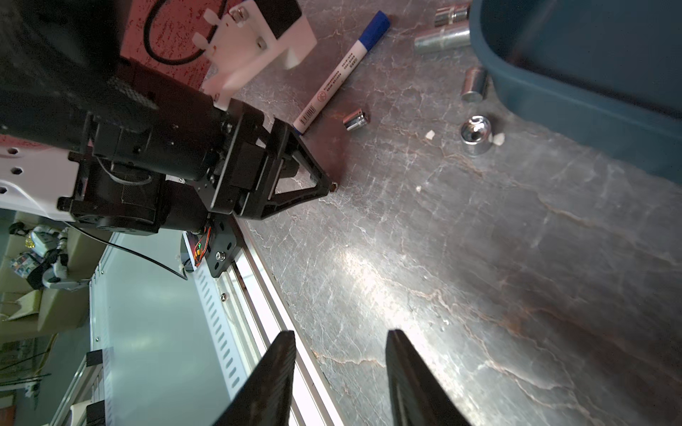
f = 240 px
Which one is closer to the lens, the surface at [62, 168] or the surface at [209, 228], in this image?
The surface at [62, 168].
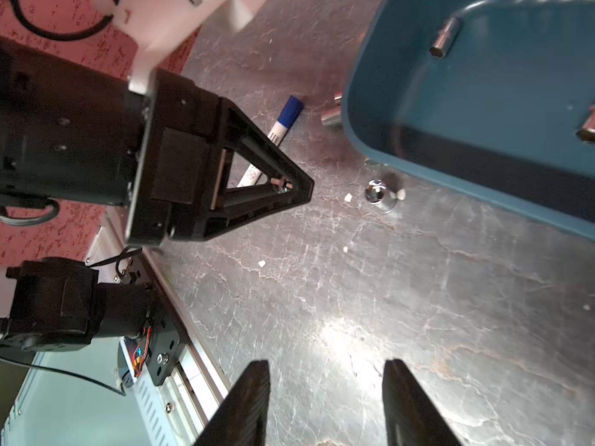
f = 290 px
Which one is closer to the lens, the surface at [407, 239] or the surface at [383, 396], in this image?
The surface at [383, 396].
